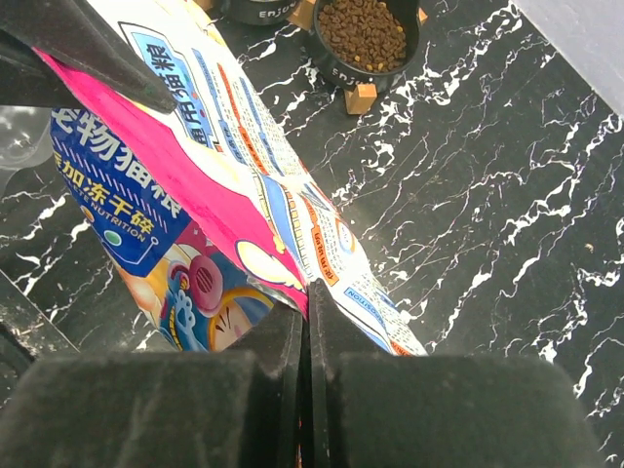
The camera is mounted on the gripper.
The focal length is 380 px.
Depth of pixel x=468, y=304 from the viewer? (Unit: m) 0.447 m
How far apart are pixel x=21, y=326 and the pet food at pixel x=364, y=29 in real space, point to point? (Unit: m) 0.467 m
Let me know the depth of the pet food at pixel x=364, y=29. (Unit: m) 0.431 m
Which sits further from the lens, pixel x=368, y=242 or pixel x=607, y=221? Pixel x=607, y=221
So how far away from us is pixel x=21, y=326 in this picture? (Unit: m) 0.355 m
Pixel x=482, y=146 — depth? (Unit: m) 0.491 m
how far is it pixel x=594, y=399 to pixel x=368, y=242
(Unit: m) 0.339 m
